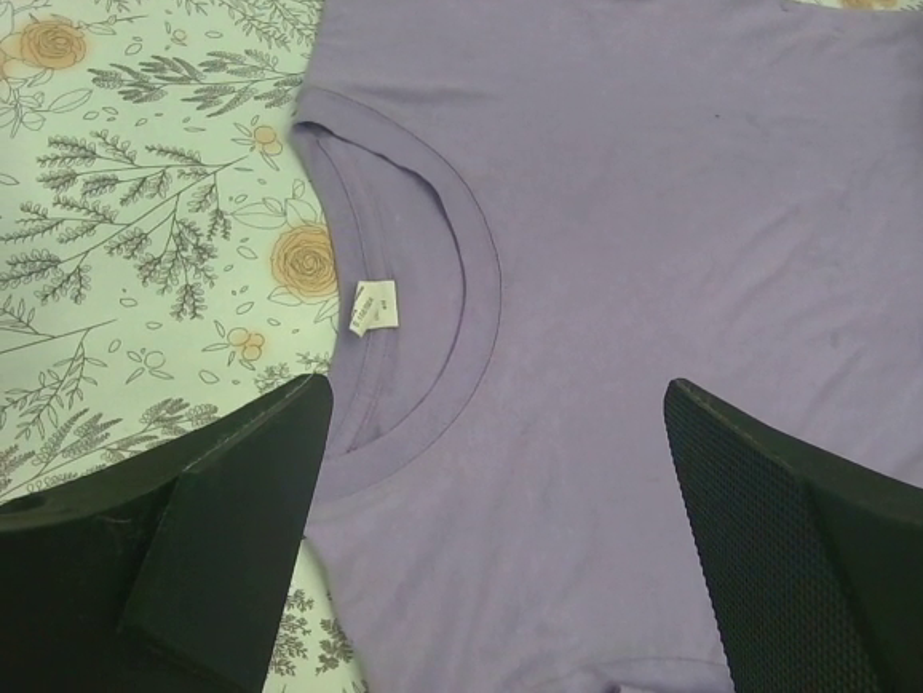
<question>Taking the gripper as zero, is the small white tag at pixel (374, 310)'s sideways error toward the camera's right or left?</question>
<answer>left</answer>
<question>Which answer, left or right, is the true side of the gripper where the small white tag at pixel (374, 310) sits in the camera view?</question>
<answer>left</answer>
